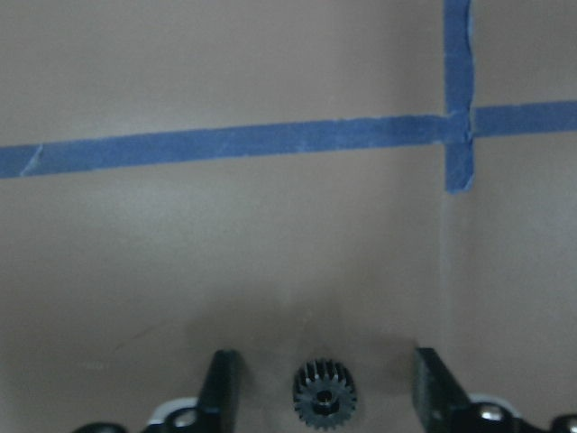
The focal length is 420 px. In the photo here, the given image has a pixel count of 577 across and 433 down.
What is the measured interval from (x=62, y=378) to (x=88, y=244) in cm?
5.1

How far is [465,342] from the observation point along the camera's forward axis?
152mm

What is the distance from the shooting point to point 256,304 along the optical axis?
147 millimetres

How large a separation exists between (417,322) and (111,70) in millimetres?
134

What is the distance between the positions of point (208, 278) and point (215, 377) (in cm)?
3.3

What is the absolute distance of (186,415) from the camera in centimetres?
10.8

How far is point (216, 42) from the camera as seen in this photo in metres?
0.132

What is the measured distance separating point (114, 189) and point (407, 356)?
11.8 centimetres

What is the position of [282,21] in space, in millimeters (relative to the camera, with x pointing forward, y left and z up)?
(132, 3, 62)

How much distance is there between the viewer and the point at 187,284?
0.145 m

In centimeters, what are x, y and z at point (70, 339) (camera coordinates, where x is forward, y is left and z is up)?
(14.7, 7.7, -4.3)

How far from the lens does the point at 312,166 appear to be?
0.458ft

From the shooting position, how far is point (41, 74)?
13.2cm

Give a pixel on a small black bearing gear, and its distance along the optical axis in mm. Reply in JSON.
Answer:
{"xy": [325, 403], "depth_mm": 146}

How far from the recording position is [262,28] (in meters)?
0.132
